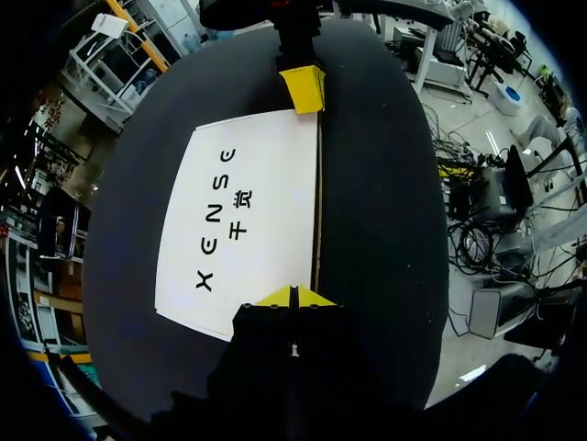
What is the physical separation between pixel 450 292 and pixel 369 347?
33.36 inches

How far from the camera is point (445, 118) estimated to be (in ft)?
3.20

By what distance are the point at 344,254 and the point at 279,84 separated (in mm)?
240

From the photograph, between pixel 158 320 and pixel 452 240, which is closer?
pixel 158 320

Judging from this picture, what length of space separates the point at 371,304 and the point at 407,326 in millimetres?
41

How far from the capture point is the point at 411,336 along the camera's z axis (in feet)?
0.39

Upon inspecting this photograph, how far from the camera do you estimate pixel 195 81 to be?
301 mm

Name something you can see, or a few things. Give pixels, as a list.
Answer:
- box [247,221]

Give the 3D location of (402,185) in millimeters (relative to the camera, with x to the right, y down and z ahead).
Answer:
(99, -29, 159)

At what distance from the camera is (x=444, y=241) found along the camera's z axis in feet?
0.45

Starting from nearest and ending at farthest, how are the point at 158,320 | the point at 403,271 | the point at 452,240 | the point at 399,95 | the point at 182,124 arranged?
the point at 403,271 < the point at 158,320 < the point at 399,95 < the point at 182,124 < the point at 452,240

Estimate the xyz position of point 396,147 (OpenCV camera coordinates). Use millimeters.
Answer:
(104, -70, 170)

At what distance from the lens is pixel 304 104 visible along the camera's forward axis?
0.13 meters

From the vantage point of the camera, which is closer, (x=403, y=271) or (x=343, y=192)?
(x=403, y=271)

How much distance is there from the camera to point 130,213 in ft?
0.74

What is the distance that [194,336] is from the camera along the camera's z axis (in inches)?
6.06

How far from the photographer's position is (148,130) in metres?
0.29

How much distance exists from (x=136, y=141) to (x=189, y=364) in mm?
420
